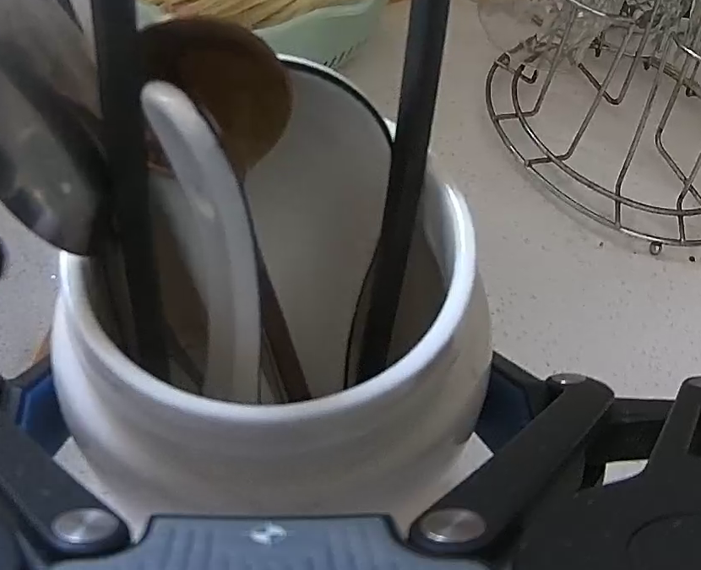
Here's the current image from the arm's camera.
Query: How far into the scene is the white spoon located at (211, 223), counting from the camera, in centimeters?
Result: about 8.2 centimeters
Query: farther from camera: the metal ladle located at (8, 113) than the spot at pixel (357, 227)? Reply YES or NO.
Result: NO
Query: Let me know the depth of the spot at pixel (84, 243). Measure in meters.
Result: about 0.081 meters
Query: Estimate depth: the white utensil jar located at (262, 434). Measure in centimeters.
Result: about 7.8 centimeters
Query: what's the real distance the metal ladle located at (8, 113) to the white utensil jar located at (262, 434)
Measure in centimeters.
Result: about 5.3 centimeters
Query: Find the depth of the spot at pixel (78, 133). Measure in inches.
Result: about 2.9 inches
